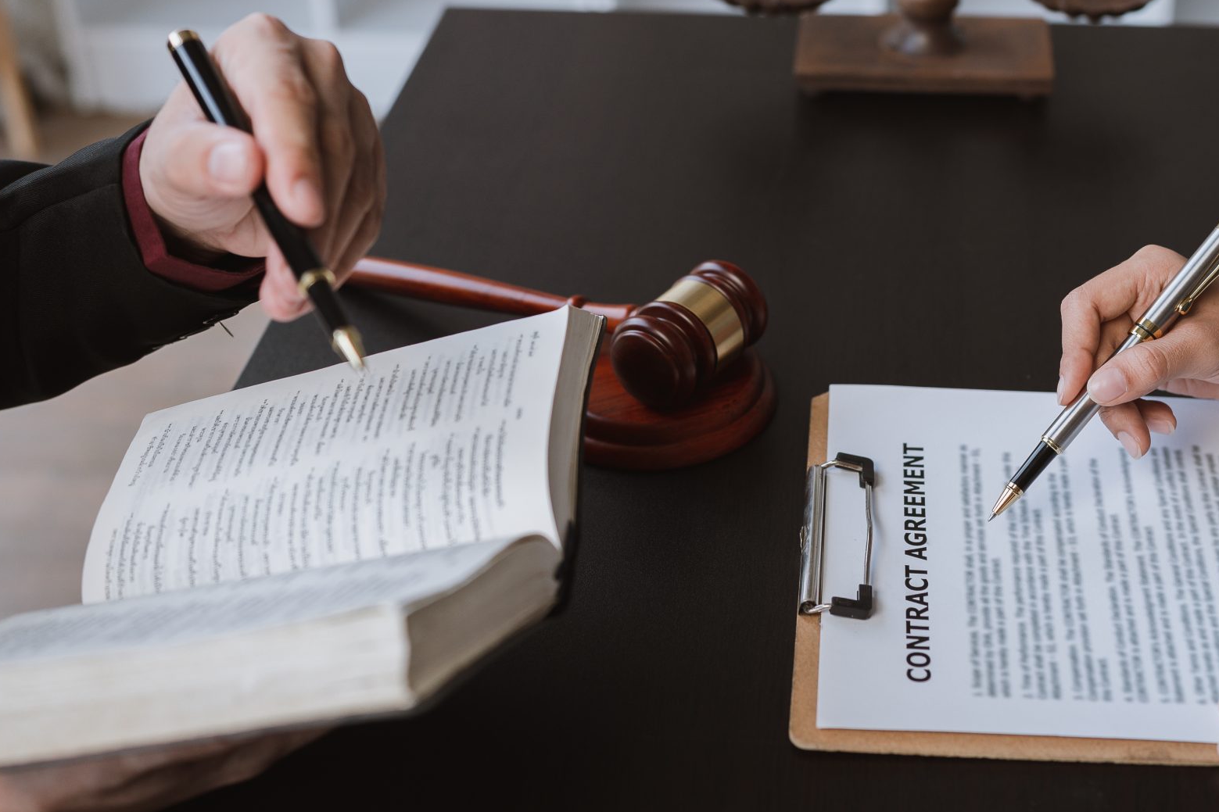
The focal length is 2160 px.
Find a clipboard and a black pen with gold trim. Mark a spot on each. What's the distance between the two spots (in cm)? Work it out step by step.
Clipboard: pixel (1156, 748), depth ≈ 75.5 cm
Black pen with gold trim: pixel (265, 202), depth ≈ 82.0 cm
Offset in the image plane ≈ 38.1 cm
Depth offset = 82.0 − 75.5 = 6.5 cm
Distance = √(offset in the image plane² + depth offset²) = √(38.1² + 6.5²) = 38.7 cm
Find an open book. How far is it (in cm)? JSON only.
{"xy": [275, 566], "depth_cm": 76.2}
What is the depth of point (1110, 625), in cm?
79.9
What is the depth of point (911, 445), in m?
0.893
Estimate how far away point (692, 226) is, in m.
1.073
